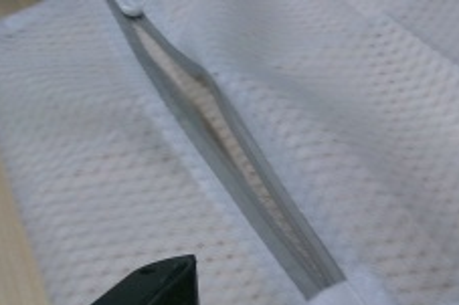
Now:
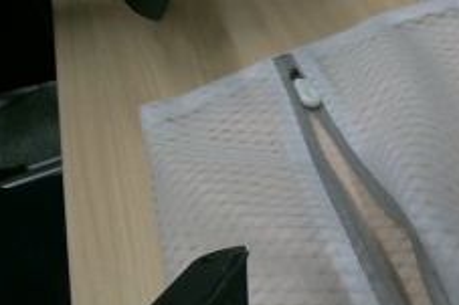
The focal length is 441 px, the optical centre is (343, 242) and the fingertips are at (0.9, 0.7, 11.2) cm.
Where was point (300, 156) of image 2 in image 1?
[123, 53]
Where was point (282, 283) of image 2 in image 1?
[104, 137]
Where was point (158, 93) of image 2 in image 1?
out of view
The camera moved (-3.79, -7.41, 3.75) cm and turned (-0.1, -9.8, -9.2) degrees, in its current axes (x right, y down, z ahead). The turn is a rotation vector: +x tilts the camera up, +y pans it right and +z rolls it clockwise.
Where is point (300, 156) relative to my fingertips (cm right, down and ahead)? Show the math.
Same point in image 1: (123, 53)
Lens distortion: small
With the camera's turn undone = (123, 53) rotated by (0.1, 9.8, 9.2) degrees = (240, 39)
Disparity in y = 39 - 156 = -117 px
Pixels from centre = 39 - 242 = -203 px
Depth = (focal length * move down - pixels from centre * move ahead) / disparity = (441 * (-7.41) - (-203) * 3.75) / (-117) = (-3267.81 - (-761.25)) / (-117) = -2506.56 / (-117) = 21.4 cm
Right of the camera = (x - centre x) * depth / focal length = (300 - 343) * 21.4 / 441 = -2.1 cm
Down from the camera = (y - centre y) * depth / focal length = (156 - 242) * 21.4 / 441 = -4.2 cm
Offset = (right, down, depth) - fingertips = (-2.1, -4.2, 21.4) - (0.9, 0.7, 11.2) = (-3.0, -4.9, 10.2) cm
Between the fingers? no
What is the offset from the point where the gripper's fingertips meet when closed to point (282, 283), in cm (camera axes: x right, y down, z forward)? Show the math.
Same point in image 1: (104, 137)
Lens distortion: small
With the camera's turn undone = (104, 137) rotated by (0.1, 9.8, 9.2) degrees = (212, 115)
Disparity in y = 115 - 283 = -168 px
Pixels from centre = 115 - 242 = -127 px
Depth = (focal length * move down - pixels from centre * move ahead) / disparity = (441 * (-7.41) - (-127) * 3.75) / (-168) = (-3267.81 - (-476.25)) / (-168) = -2791.56 / (-168) = 16.6 cm
Right of the camera = (x - centre x) * depth / focal length = (282 - 343) * 16.6 / 441 = -2.3 cm
Down from the camera = (y - centre y) * depth / focal length = (283 - 242) * 16.6 / 441 = 1.5 cm
Offset = (right, down, depth) - fingertips = (-2.3, 1.5, 16.6) - (0.9, 0.7, 11.2) = (-3.2, 0.8, 5.4) cm
Between the fingers? no
